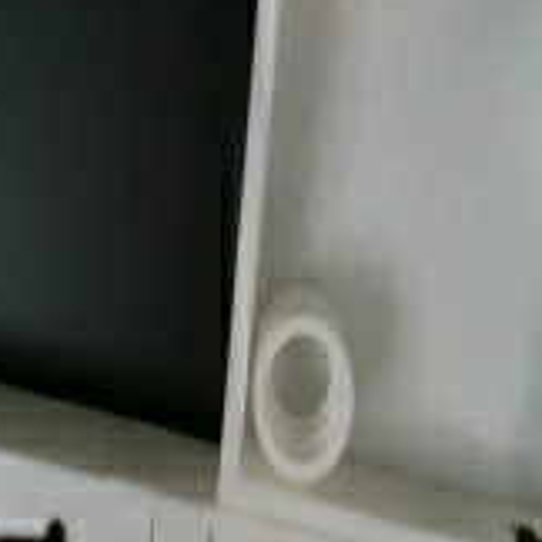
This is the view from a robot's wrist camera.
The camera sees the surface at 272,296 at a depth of 19.3 cm.
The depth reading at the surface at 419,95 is 18.6 cm.
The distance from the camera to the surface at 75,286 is 19.8 cm.
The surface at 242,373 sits 17.2 cm from the camera.
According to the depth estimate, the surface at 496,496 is 20.5 cm from the camera.
